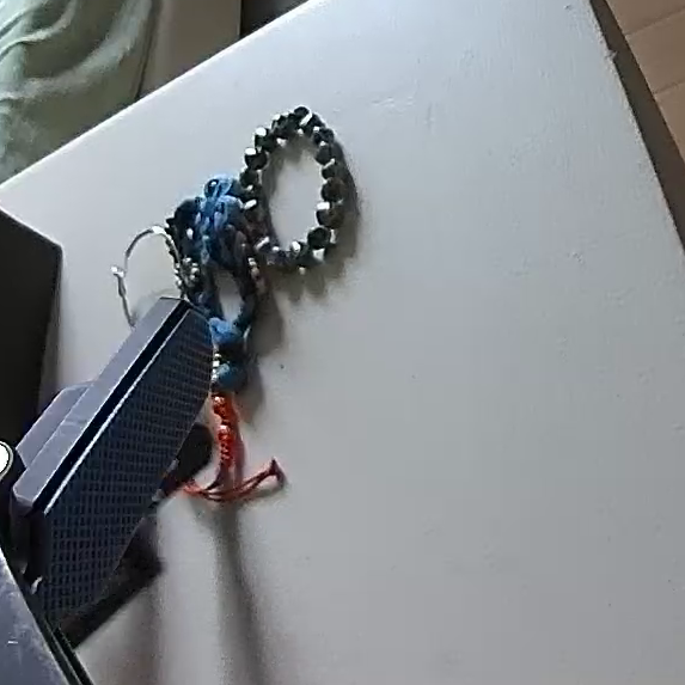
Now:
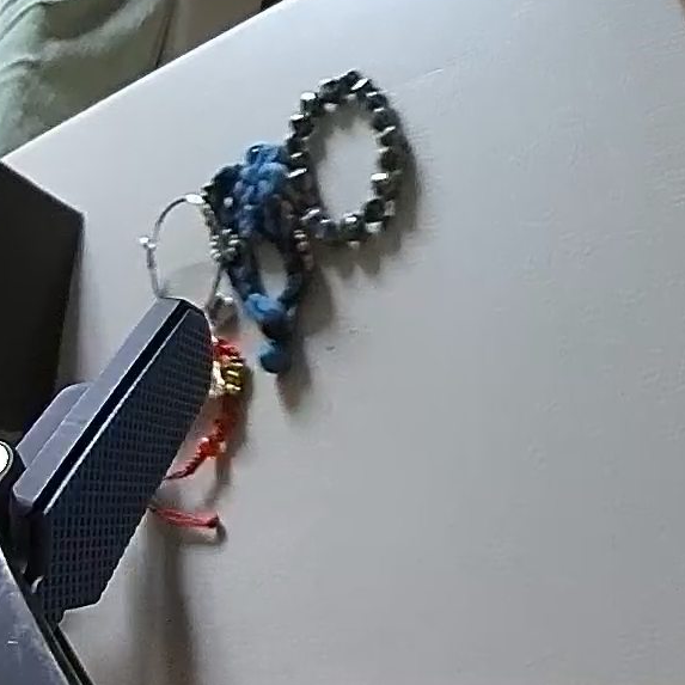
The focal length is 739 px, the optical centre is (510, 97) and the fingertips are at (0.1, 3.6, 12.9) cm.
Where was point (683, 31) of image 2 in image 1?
[610, 65]
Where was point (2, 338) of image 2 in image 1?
out of view
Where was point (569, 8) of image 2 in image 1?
[500, 42]
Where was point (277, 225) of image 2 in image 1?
[232, 254]
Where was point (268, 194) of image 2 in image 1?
[223, 225]
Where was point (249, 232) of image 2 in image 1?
[207, 261]
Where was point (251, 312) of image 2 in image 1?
[210, 335]
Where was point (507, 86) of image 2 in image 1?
[442, 118]
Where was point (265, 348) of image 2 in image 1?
[223, 368]
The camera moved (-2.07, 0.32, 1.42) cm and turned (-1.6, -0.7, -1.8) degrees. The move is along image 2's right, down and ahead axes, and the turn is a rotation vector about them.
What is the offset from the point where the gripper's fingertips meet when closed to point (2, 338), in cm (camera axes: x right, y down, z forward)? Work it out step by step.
In image 1: out of view, so can't triangulate
Depth ≈ 25.7 cm
Right of the camera ≈ -22.5 cm
Down from the camera ≈ 10.7 cm
Offset = (right, down, depth) − fingertips = (-22.5, 10.7, 25.7) − (0.1, 3.6, 12.9) = (-22.6, 7.1, 12.8) cm
If I closed now, would that point be between the fingertips? no
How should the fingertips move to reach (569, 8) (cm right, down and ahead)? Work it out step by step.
In image 1: (500, 42)
Lens distortion: small
Without the rotation = (500, 42) rotated by (1.6, 0.7, 1.8) degrees = (511, 21)
Parallax in x = 511 − 569 = -58 px
Pixels from centre = 511 − 510 = 1 px
Depth = (focal length × move right − pixels from centre × move ahead) / parallax = (739 × (-2.07) − 1 × 1.42) / (-58) = (-1529.73 − 1.42) / (-58) = -1531.15 / (-58) = 26.4 cm
Right of the camera = (x − centre x) × depth / focal length = (569 − 510) × 26.4 / 739 = 2.1 cm
Down from the camera = (y − centre y) × depth / focal length = (8 − 97) × 26.4 / 739 = -3.2 cm
Offset = (right, down, depth) − fingertips = (2.1, -3.2, 26.4) − (0.1, 3.6, 12.9) = (2.0, -6.8, 13.5) cm
If I closed now, would that point be between the fingertips? no
